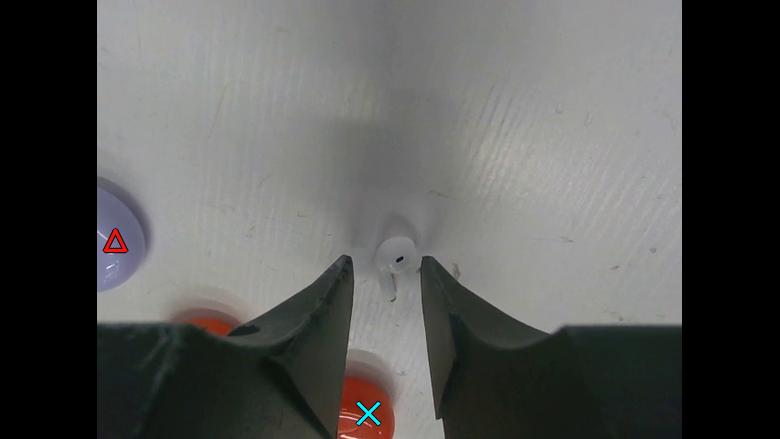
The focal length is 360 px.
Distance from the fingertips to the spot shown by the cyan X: 7.8 centimeters.
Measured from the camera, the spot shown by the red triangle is 14.5 centimeters away.
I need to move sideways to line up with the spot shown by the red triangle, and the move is 11.2 centimeters to the left.
